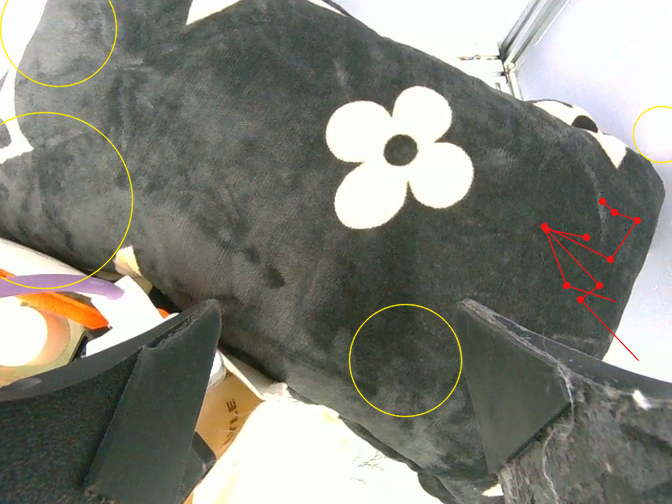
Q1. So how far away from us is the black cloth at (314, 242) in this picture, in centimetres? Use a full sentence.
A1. The black cloth at (314, 242) lies at roughly 28.4 centimetres from the camera.

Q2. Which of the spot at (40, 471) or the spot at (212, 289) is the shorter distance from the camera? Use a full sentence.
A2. Weighing the spot at (40, 471) against the spot at (212, 289) for camera distance, the nearer is the spot at (40, 471).

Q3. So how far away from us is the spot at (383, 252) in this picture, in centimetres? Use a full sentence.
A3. The depth of the spot at (383, 252) is 28.2 centimetres.

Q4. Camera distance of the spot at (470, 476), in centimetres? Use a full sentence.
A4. The distance between the lens and the spot at (470, 476) is 34.0 centimetres.

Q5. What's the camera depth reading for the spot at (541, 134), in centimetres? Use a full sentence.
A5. The spot at (541, 134) sits 31.7 centimetres from the camera.

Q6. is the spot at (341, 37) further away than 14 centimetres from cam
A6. yes

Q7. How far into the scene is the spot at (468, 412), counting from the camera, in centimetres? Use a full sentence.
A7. In this image, the depth of the spot at (468, 412) is roughly 30.8 centimetres.

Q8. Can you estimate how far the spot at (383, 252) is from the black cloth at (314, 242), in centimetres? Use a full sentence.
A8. The Euclidean distance from the black cloth at (314, 242) to the spot at (383, 252) measures 4.8 centimetres.

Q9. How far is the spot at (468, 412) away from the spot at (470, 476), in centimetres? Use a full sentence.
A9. distance from the spot at (468, 412) to the spot at (470, 476) is roughly 7.4 centimetres

